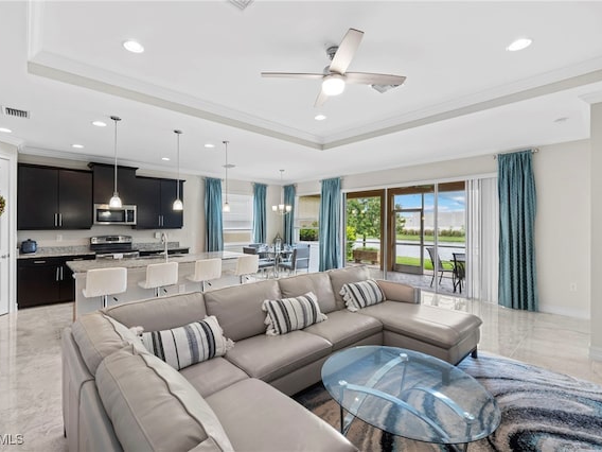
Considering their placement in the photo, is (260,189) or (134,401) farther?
(260,189)

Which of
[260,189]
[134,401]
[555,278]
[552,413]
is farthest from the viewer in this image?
[260,189]

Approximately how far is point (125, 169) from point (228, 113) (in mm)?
3374

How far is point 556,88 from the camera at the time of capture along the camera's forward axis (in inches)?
119

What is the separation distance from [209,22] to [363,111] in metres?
2.30

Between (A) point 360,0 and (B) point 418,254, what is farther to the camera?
(B) point 418,254

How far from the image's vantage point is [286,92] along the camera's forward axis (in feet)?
11.0

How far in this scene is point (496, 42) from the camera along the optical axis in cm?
250

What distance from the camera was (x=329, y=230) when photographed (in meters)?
8.07

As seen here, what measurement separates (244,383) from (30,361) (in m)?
2.69

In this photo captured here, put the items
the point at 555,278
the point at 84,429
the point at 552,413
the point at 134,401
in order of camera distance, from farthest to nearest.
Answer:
the point at 555,278
the point at 552,413
the point at 84,429
the point at 134,401

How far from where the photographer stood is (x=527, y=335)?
3885mm

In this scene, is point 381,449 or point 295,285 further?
point 295,285

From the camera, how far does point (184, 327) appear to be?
2105mm

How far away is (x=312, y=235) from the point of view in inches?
359

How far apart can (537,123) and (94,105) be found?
17.3ft

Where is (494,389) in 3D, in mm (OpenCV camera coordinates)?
(1602, 1362, 2593)

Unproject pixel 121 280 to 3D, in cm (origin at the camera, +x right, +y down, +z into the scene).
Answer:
(-210, 64, 346)

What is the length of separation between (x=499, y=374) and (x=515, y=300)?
2763mm

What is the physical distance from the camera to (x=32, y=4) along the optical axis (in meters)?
1.94

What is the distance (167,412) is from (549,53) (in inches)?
145

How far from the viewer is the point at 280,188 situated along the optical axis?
31.3 ft

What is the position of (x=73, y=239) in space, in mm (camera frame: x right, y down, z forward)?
(-4370, 254, 5647)
